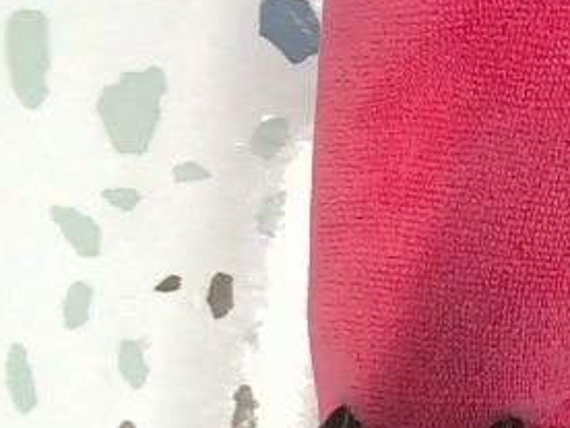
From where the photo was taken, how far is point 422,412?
0.125 metres

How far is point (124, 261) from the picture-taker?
0.638ft

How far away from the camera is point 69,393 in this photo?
0.200 meters

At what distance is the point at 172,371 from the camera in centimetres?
19.2

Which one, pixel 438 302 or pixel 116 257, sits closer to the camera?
pixel 438 302

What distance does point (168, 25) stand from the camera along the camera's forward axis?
0.622ft

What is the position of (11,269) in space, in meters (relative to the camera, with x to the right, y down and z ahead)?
(-0.063, 0.014, 0.203)

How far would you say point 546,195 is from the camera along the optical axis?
12.2 centimetres

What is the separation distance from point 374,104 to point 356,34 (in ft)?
0.039

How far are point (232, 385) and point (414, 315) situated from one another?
75 mm

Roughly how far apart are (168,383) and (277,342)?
0.028 meters

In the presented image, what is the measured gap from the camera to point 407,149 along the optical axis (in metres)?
0.126

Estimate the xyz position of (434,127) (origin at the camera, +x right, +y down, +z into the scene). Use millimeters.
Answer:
(23, -13, 124)

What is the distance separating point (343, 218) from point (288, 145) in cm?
5.4

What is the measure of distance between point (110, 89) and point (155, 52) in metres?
0.013

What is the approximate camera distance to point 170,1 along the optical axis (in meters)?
0.189

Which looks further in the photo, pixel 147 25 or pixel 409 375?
pixel 147 25

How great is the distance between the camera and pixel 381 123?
0.420 feet

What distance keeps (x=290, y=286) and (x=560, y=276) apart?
74 millimetres

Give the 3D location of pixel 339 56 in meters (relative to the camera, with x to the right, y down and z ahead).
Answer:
(0.009, -0.025, 0.135)

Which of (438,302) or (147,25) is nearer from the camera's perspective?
(438,302)
